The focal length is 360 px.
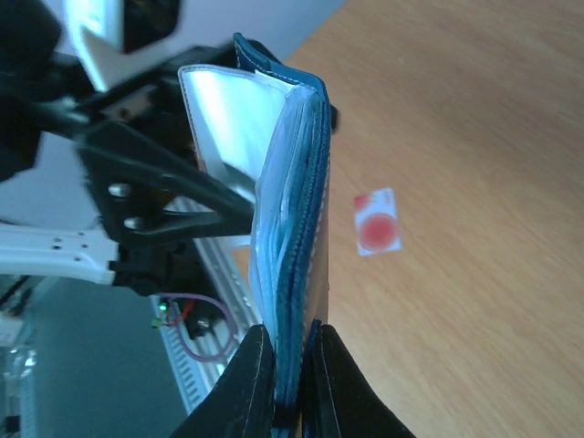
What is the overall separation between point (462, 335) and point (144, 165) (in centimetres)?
36.1

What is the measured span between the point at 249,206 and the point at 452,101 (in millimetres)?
420

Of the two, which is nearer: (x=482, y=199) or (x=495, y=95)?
(x=482, y=199)

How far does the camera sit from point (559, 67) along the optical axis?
0.419 metres

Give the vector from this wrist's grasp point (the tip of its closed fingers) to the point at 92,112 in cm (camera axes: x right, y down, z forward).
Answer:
(-9.4, -8.3, 7.4)

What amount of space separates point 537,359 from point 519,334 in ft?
0.083

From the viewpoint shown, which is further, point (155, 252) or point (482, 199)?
point (155, 252)

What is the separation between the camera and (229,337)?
513mm

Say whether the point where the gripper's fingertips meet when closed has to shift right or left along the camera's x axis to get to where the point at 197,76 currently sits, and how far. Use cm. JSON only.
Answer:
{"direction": "left", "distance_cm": 3.7}

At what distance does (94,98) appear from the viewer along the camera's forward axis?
176 mm

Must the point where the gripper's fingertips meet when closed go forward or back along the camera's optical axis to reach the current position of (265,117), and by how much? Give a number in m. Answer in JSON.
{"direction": "forward", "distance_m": 0.038}

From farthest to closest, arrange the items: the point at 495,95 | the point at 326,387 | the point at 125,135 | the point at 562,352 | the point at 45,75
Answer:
1. the point at 495,95
2. the point at 562,352
3. the point at 45,75
4. the point at 125,135
5. the point at 326,387

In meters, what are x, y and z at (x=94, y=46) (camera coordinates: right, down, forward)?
(-0.092, -0.081, 0.168)

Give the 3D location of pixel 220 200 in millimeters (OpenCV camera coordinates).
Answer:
(-29, -7, 154)

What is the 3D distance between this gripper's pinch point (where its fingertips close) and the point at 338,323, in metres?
0.368

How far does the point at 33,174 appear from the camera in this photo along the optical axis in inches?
25.99

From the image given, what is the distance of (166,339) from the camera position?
57.3cm

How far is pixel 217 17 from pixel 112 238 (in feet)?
1.891

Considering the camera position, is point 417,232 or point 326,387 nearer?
point 326,387

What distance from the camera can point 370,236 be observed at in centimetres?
46.4

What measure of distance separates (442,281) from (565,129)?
0.711 feet

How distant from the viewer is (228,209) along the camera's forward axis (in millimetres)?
155

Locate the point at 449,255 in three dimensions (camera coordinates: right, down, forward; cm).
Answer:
(18.2, 4.5, 40.7)

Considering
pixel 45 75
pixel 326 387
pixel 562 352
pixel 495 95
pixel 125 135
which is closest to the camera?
pixel 326 387

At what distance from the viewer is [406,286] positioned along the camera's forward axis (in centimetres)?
41.9

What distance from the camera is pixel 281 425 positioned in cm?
7.3

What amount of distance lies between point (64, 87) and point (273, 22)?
56.8 cm
